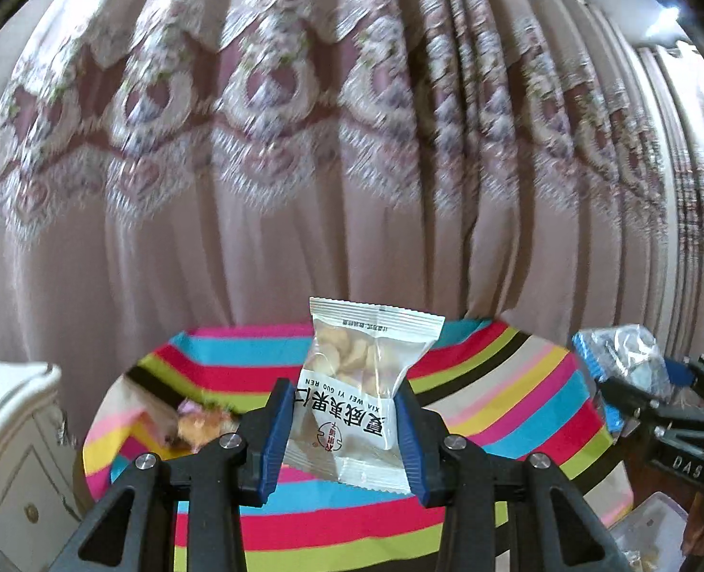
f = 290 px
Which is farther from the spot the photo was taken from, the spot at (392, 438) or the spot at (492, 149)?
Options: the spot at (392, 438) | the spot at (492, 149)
the spot at (492, 149)
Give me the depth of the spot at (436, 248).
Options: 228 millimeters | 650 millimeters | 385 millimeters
650 millimeters
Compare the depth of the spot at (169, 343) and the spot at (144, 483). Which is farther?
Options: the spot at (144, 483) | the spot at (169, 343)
the spot at (169, 343)
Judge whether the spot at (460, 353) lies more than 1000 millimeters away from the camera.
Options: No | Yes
No
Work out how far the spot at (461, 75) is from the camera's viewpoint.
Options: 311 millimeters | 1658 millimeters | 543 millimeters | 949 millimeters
543 millimeters
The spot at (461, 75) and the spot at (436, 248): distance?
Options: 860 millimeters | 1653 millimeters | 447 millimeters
447 millimeters
